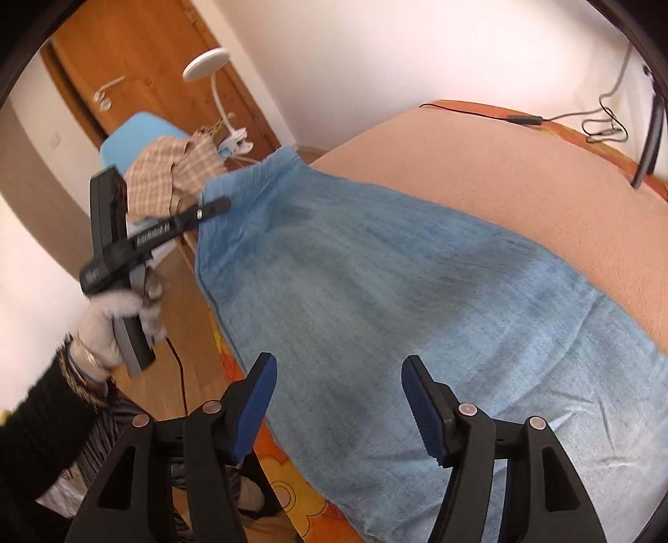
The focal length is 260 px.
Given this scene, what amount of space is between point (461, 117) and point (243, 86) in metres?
1.21

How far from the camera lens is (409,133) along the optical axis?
365 millimetres

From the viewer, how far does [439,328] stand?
164 millimetres

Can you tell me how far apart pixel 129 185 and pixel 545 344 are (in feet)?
2.71

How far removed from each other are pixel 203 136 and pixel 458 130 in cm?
60.9

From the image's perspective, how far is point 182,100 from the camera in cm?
77.1

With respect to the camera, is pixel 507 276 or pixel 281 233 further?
pixel 281 233

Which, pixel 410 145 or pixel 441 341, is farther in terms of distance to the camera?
pixel 410 145

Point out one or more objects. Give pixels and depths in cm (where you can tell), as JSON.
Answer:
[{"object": "peach-covered bed", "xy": [522, 180], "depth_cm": 21.9}, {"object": "white clip lamp", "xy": [209, 67]}, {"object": "orange flowered sheet", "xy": [292, 489], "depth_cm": 14.5}, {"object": "plaid cloth", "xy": [167, 167], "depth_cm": 49.0}]

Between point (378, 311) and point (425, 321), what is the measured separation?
37 millimetres

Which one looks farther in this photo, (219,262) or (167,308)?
(167,308)

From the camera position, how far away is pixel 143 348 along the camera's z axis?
0.17 metres

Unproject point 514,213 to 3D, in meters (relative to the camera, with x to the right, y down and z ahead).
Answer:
(0.181, -0.072, 0.202)

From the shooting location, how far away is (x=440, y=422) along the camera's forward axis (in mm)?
67

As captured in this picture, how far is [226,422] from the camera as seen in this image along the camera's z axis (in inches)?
2.67

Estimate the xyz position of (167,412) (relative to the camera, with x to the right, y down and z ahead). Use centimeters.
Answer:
(-63.2, 47.8, 73.5)

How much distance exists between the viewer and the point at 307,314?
22.0cm

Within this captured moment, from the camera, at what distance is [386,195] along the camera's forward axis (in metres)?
0.25
